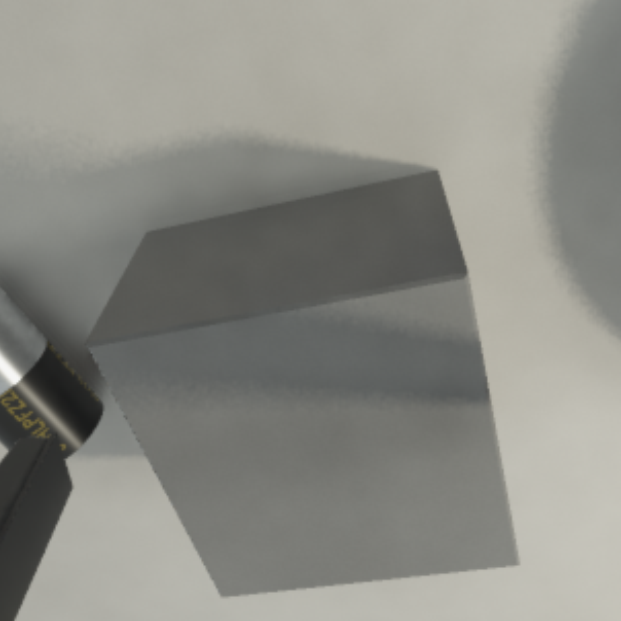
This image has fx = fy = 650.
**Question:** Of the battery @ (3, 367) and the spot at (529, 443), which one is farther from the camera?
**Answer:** The spot at (529, 443).

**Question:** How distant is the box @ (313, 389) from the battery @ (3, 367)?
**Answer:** Around 85 mm.

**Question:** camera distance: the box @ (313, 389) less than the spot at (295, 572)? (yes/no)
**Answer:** Yes.

